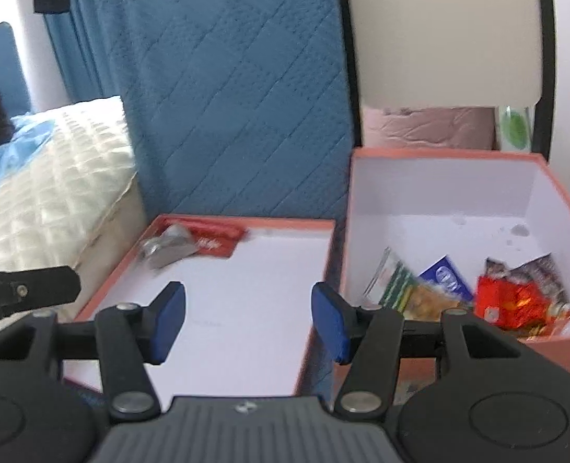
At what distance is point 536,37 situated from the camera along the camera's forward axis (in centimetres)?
42.6

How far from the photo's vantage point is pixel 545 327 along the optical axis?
35.7 centimetres

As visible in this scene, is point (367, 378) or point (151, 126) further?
point (151, 126)

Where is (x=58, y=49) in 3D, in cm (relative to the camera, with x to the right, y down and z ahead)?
(-144.1, -116.0, 199.3)

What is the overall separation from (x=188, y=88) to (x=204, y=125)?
0.195 ft

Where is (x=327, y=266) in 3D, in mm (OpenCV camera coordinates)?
(59, 49, 533)

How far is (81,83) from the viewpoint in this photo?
83.90 inches

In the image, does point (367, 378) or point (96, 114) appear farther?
point (96, 114)

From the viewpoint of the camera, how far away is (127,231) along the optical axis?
0.59m

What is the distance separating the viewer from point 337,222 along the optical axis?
1.921ft

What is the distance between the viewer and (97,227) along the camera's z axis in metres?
0.52

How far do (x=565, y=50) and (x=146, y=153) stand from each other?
0.89 metres

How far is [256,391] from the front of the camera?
40.5cm

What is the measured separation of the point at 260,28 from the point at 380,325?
1.519 ft

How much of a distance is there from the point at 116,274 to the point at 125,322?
1.678 ft

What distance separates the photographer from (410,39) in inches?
18.50

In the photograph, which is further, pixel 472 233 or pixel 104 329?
pixel 472 233
